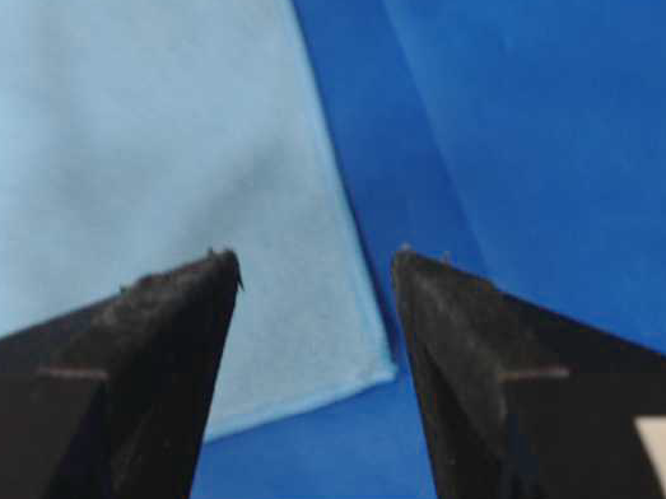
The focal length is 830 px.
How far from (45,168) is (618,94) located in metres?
0.209

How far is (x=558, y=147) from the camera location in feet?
0.982

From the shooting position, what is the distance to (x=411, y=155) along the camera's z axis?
0.295 m

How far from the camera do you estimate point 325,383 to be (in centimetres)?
25.9

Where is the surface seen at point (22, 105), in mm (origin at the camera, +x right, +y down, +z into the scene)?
(-109, -51, 290)

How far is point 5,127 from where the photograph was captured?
285 mm

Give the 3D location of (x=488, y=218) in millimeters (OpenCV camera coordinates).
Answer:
(54, -11, 287)

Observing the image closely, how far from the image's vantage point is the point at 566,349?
0.097m

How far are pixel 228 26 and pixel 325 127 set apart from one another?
2.20 inches

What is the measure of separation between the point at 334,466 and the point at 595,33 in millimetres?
193

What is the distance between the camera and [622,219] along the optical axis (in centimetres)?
28.9

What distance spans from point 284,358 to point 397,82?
0.114 m

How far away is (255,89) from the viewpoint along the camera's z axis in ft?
0.980

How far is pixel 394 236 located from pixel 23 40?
153 mm

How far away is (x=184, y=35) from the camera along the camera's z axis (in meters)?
0.306

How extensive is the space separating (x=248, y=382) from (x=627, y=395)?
18.3 cm

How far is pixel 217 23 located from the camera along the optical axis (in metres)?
0.309

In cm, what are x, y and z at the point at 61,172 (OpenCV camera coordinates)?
(-9.2, -2.6, 27.9)
